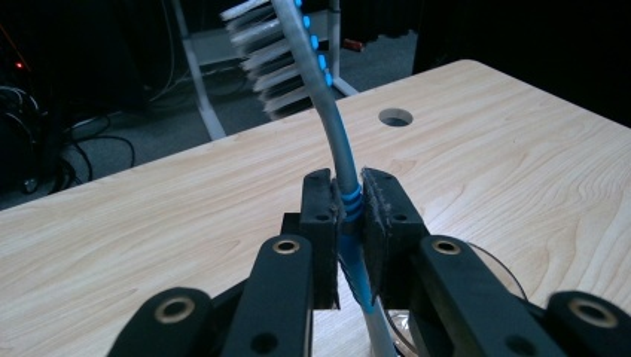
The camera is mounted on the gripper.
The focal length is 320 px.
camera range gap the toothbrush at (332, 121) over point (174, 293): 3 centimeters
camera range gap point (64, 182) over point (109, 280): 106 centimeters
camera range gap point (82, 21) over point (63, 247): 91 centimeters
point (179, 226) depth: 34 centimeters
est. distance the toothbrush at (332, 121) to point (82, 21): 156 centimeters
